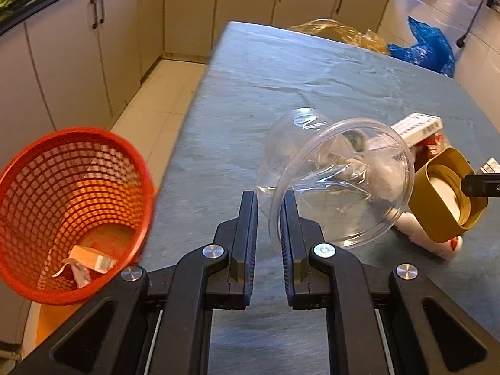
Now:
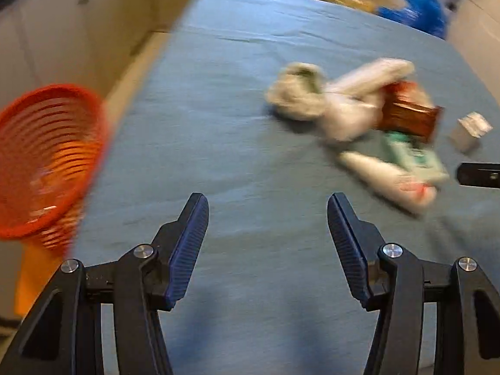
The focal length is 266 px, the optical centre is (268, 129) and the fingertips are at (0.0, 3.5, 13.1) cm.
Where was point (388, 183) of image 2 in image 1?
[426, 235]
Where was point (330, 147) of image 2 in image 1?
[377, 205]
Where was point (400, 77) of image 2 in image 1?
[430, 134]
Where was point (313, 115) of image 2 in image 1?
[357, 175]
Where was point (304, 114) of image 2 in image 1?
[348, 173]
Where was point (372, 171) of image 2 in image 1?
[412, 224]
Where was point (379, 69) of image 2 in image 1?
[414, 128]
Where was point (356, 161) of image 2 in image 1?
[400, 217]
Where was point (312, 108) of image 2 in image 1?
[355, 167]
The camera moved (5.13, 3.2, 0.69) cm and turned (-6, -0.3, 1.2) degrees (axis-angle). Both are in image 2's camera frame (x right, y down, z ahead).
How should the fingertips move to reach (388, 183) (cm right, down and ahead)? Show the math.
In image 1: (426, 235)
Lens distortion: too large to triangulate
Depth by eye ≈ 22.4 cm
Right of the camera ≈ 11.1 cm
Down from the camera ≈ 5.0 cm
Offset = (right, down, depth) − fingertips = (11.1, 5.0, 22.4) − (0.0, 3.5, 13.1) = (11.1, 1.5, 9.3) cm
Would closing now pinch that exact spot? no
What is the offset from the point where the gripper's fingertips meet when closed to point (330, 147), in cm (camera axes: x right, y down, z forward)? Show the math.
In image 1: (377, 205)
Lens distortion: too large to triangulate
Depth by eye ≈ 27.1 cm
Right of the camera ≈ 6.5 cm
Down from the camera ≈ 1.9 cm
Offset = (right, down, depth) − fingertips = (6.5, 1.9, 27.1) − (0.0, 3.5, 13.1) = (6.5, -1.6, 14.0) cm
Would closing now pinch that exact spot? no
